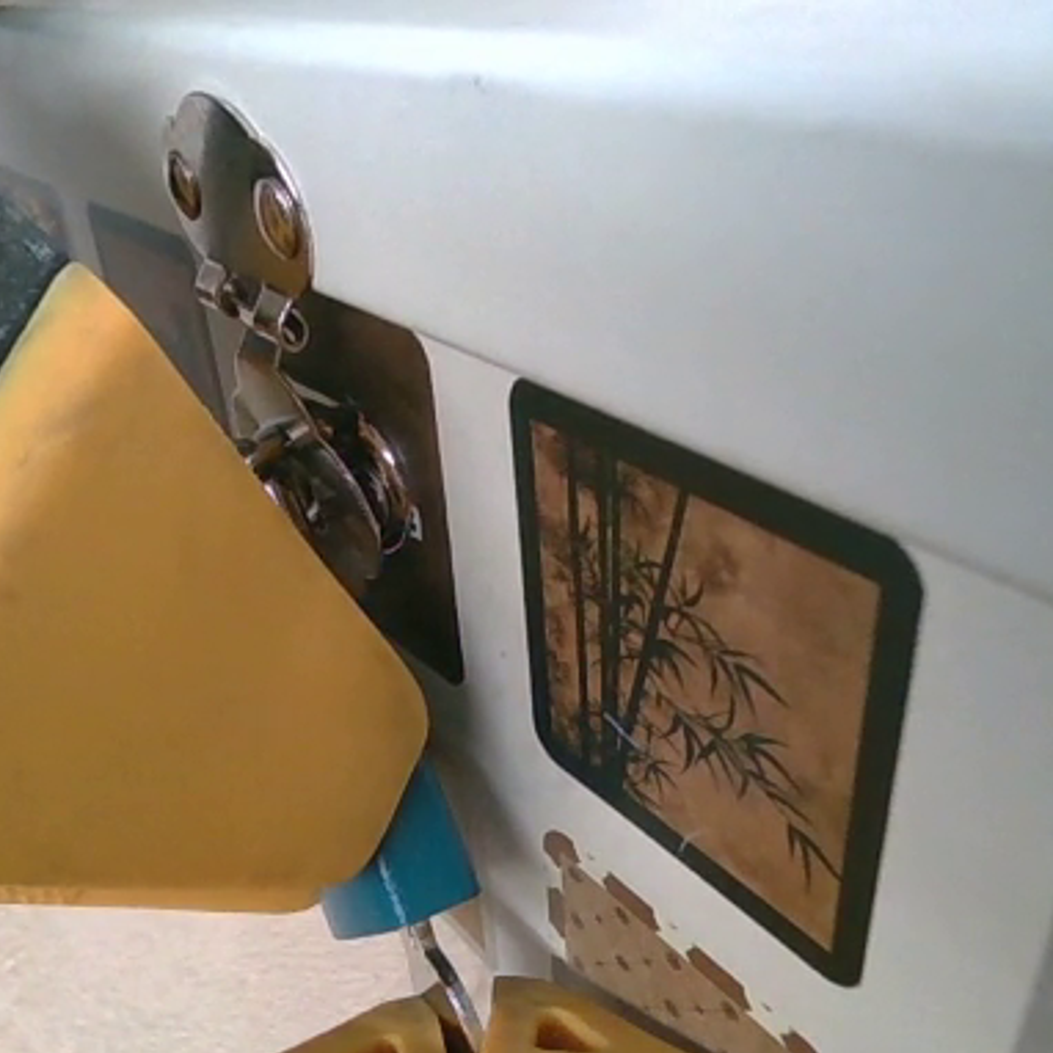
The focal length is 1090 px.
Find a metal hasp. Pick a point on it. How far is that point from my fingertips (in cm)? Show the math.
Where the fingertips would meet: pixel (470, 1046), depth ≈ 9.4 cm
Metal hasp: pixel (323, 467), depth ≈ 7.9 cm
Ahead = object depth − fingertip depth = 7.9 − 9.4 = -1.5 cm
Right of the fingertips ≈ -1.1 cm
Down from the fingertips ≈ -4.8 cm
Distance = √(ahead² + right² + down²) = √((-1.5)² + (-1.1)² + (-4.8)²) = 5.1 cm
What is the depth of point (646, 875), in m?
0.072
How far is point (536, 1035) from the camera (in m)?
0.084
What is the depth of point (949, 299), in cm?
3.6
